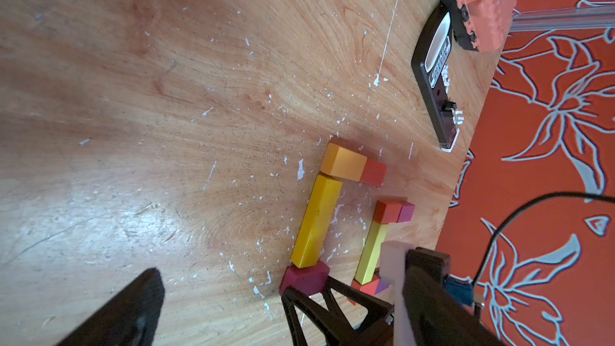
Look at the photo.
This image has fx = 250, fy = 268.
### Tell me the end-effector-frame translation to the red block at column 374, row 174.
The fingertips will meet the red block at column 374, row 174 after a gripper-frame move of 0.115 metres right, 0.085 metres down and 0.194 metres forward.

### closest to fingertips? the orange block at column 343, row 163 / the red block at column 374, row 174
The orange block.

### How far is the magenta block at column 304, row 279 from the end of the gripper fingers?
About 0.188 metres from the magenta block at column 304, row 279.

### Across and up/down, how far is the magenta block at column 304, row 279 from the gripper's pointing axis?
The gripper should go 0.024 metres right and 0.152 metres down.

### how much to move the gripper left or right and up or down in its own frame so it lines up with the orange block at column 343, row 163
To center the orange block at column 343, row 163 on the tool axis, the gripper moves 0.064 metres right and 0.048 metres down.

